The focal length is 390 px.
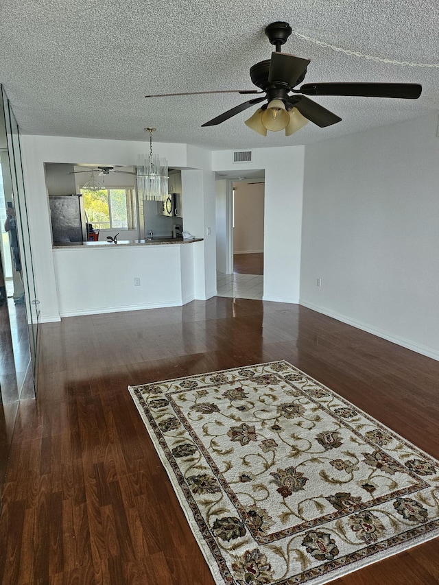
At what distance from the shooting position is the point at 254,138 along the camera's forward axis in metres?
5.05

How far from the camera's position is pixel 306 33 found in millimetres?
2109

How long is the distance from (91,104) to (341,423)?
10.8 feet

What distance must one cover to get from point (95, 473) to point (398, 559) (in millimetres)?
1563

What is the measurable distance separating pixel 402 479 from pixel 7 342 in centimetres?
265

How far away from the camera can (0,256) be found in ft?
8.34

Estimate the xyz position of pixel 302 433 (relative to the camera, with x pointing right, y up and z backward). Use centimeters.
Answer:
(54, -93, -259)

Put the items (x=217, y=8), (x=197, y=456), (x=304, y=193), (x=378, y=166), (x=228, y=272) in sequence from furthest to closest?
(x=228, y=272) > (x=304, y=193) > (x=378, y=166) > (x=197, y=456) > (x=217, y=8)

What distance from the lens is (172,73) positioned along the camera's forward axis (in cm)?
269

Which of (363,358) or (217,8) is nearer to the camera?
(217,8)

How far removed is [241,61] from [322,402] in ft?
8.05

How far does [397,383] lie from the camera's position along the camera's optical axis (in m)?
3.36

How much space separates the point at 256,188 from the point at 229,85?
27.8ft

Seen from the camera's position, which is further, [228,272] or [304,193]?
[228,272]

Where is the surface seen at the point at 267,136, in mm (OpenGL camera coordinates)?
(603, 1941, -4891)

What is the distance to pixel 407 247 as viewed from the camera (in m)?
4.12

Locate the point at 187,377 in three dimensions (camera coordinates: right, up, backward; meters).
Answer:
(-0.28, -0.75, -3.46)

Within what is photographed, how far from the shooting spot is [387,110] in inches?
142

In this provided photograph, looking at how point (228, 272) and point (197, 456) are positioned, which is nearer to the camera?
point (197, 456)

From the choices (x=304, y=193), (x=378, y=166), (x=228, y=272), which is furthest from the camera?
(x=228, y=272)

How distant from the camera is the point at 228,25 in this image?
6.58 feet

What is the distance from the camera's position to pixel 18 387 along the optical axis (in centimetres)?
306

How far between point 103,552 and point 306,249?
4905 millimetres
